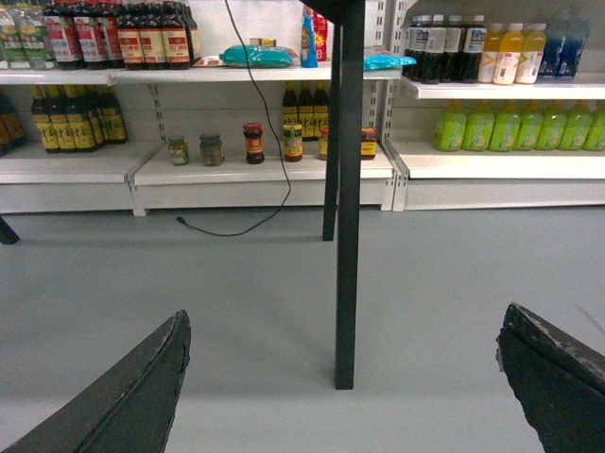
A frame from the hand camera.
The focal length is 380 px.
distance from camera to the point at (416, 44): 133 centimetres
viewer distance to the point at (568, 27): 136 centimetres
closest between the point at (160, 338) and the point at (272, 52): the point at (160, 338)
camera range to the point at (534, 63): 129 centimetres
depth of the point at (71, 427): 6 centimetres
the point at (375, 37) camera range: 148 centimetres
